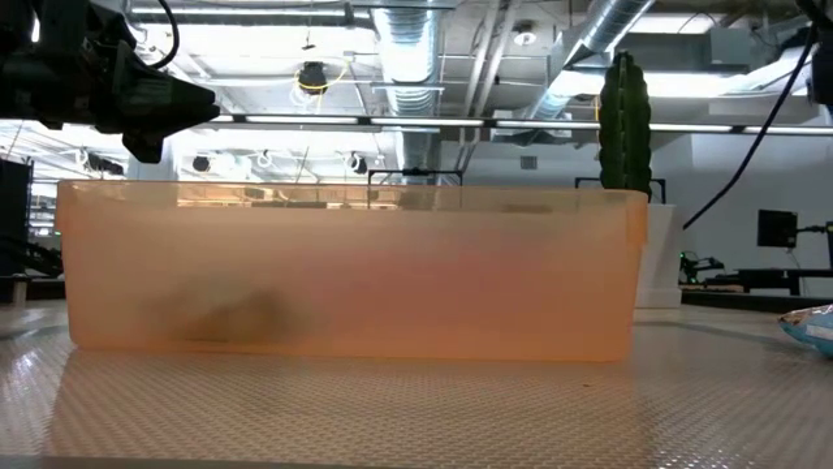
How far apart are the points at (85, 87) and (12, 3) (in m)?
0.13
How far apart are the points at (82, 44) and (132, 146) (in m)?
0.14
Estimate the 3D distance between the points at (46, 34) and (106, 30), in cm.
10.1
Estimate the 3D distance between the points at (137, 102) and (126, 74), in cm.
2.7
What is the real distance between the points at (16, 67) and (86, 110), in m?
0.06
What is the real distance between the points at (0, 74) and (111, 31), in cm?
9.4
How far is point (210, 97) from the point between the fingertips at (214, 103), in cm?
1.5
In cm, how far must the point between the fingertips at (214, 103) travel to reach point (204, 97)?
1.7
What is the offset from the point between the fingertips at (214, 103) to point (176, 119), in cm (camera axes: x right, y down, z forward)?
-3.8, 1.5, 0.1
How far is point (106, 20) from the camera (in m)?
0.38
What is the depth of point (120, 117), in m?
0.40
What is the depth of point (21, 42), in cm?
38.4
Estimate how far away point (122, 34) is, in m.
0.41
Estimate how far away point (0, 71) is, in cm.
34.8
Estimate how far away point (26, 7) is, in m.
0.38
